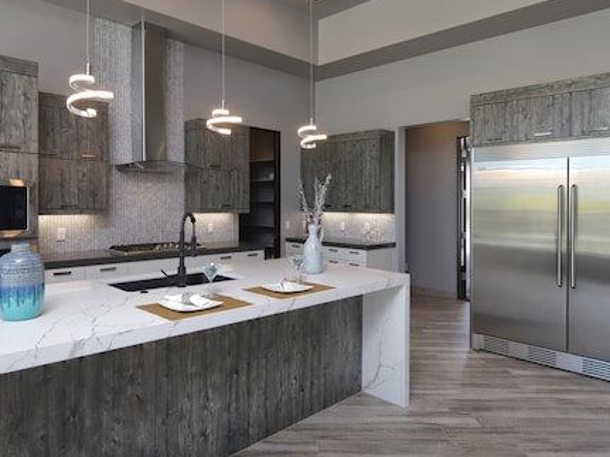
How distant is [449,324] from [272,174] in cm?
332

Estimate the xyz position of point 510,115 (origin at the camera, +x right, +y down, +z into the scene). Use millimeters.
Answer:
(1856, -1022, 4444)

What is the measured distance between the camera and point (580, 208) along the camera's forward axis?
4.04 meters

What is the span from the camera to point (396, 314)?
335cm

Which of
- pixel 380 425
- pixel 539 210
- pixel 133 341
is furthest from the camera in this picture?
pixel 539 210

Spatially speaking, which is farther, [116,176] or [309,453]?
[116,176]

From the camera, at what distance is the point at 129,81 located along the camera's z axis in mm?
5149

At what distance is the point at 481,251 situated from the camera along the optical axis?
4672 millimetres

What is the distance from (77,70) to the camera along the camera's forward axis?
4.90 m

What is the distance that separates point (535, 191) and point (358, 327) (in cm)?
209

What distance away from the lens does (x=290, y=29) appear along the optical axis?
20.6ft

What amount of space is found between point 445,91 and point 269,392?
462 cm

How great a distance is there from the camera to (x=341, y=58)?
21.2 ft

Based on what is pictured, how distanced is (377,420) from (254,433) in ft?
2.72

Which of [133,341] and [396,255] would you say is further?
[396,255]

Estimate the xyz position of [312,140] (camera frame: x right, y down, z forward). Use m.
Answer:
(0.06, -0.84, 4.66)

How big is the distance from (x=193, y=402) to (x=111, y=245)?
123 inches

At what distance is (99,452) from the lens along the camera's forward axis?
6.96ft

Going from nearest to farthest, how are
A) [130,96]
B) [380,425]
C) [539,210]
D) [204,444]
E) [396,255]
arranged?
[204,444]
[380,425]
[539,210]
[130,96]
[396,255]

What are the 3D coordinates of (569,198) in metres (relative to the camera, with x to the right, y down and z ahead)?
(2.21, -0.24, 4.10)

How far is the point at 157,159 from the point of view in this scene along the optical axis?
5.10m

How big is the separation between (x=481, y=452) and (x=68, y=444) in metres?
2.19
